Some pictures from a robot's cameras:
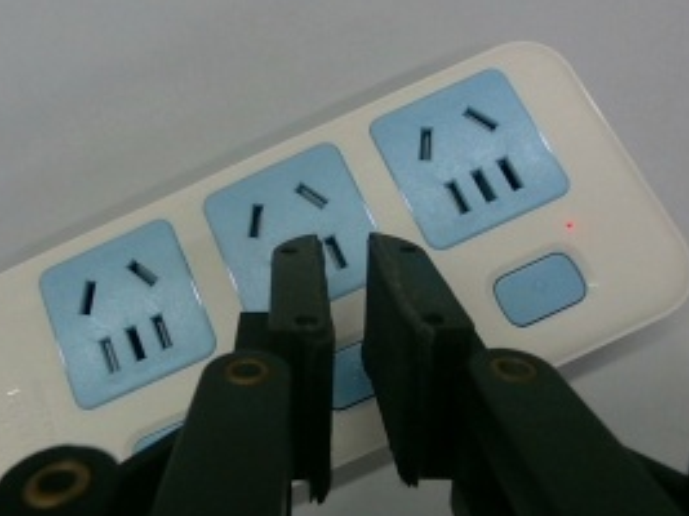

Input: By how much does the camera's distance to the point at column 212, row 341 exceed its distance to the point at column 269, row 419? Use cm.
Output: 5.8 cm
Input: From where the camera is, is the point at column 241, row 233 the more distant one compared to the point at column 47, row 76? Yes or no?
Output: no
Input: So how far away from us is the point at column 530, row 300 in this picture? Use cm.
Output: 12.1 cm
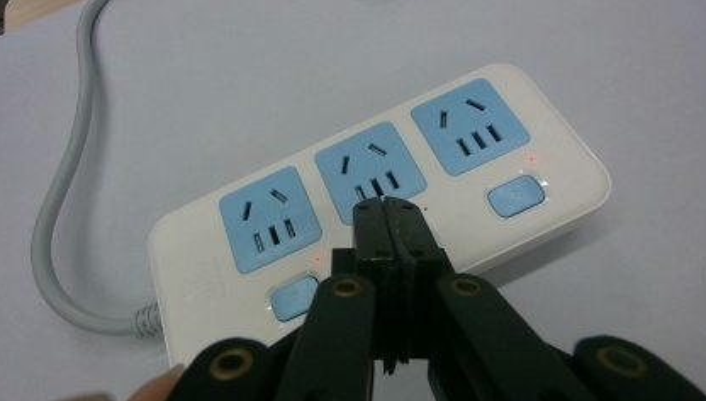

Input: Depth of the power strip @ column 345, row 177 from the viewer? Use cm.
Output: 14.2 cm
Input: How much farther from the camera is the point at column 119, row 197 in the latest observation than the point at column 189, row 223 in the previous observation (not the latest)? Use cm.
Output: 6.6 cm
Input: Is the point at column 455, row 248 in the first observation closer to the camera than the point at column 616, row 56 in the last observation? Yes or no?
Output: yes
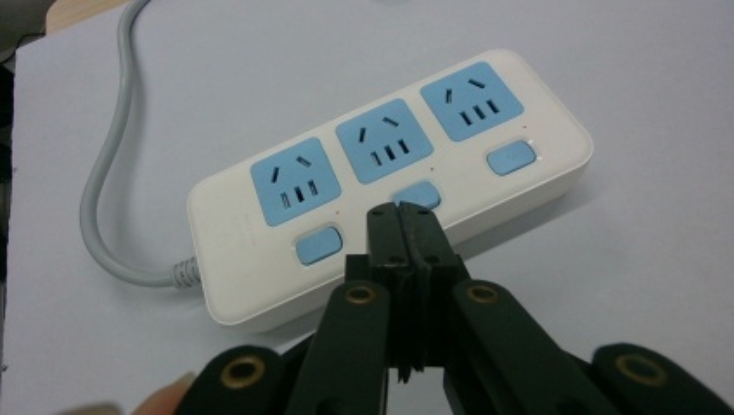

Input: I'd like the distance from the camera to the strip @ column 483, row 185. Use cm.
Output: 14.7 cm
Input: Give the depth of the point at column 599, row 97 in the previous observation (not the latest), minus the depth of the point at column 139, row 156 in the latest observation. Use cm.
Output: -5.4 cm
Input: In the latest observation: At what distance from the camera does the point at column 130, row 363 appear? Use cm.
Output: 17.2 cm
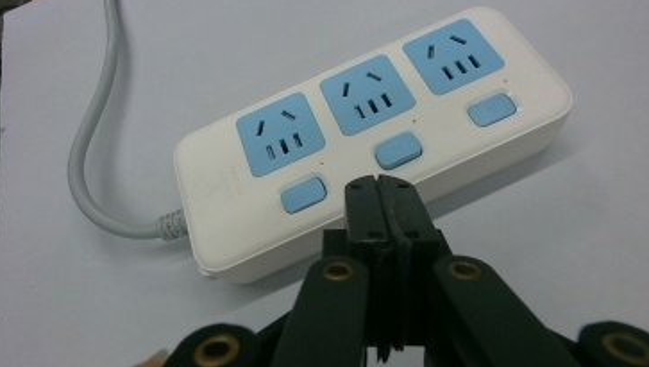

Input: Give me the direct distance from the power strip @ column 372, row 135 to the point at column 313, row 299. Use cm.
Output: 10.7 cm
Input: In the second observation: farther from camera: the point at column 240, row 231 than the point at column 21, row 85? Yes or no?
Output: no
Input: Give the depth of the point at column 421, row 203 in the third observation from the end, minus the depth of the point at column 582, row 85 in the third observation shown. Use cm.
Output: -6.0 cm
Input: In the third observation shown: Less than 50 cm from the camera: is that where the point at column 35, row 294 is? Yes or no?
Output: yes
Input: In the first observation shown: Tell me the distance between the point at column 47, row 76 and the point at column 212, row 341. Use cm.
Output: 11.3 cm
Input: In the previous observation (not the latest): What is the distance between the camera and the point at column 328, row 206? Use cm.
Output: 15.5 cm
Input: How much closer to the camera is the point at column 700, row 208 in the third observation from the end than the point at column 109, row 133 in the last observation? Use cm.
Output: 9.3 cm
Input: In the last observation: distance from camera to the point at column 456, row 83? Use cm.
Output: 16.3 cm
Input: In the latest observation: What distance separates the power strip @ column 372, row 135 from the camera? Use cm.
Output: 16.1 cm
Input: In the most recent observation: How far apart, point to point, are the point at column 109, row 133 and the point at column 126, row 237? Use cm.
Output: 8.4 cm
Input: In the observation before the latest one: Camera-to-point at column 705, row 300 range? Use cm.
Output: 14.4 cm
